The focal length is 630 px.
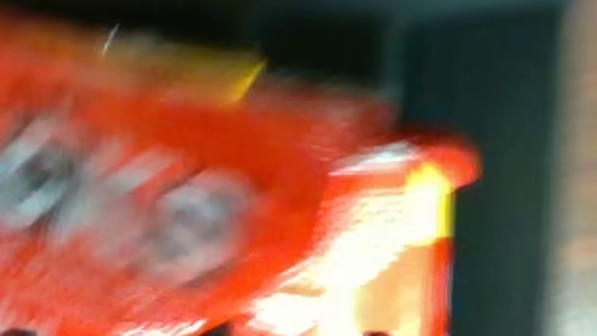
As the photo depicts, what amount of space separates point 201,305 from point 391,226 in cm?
5.9

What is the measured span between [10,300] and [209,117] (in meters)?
0.067

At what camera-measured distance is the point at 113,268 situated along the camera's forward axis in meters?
0.154

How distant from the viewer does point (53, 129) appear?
146 mm

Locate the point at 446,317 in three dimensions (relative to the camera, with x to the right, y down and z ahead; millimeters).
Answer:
(50, 52, 232)

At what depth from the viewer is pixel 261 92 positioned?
0.527 feet

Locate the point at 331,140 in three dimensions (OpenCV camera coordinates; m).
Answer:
(0.008, -0.007, 0.163)

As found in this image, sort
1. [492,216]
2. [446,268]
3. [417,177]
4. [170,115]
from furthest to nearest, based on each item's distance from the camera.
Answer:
[446,268] → [492,216] → [417,177] → [170,115]

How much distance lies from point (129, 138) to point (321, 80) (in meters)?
0.102

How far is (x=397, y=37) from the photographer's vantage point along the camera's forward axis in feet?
0.816

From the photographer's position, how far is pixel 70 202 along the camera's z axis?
0.150 m

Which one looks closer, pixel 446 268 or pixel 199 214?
pixel 199 214

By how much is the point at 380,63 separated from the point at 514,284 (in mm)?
93

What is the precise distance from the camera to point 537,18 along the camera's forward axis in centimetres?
19.0

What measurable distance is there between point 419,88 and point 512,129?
0.048 metres

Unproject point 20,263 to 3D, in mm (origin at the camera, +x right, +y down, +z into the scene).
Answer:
(-69, 24, 148)

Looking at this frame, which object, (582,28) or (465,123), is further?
(582,28)

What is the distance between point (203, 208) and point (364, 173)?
4.7 centimetres

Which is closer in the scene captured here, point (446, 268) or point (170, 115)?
point (170, 115)

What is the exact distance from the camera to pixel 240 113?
0.157 meters

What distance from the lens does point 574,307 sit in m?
0.314

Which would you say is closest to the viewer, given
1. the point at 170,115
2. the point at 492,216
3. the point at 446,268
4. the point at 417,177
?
the point at 170,115

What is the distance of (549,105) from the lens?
189 millimetres
